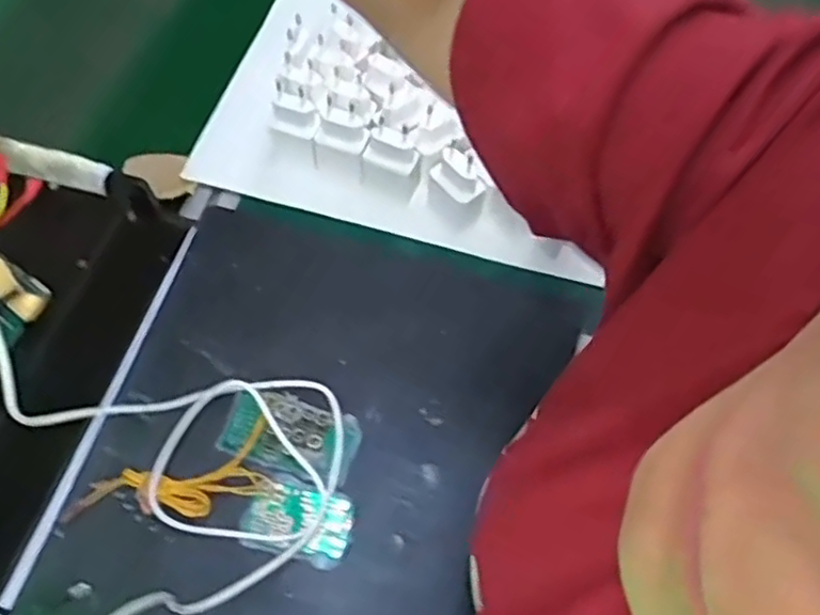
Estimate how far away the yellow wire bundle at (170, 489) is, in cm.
43.0
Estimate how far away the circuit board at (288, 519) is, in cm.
43.1
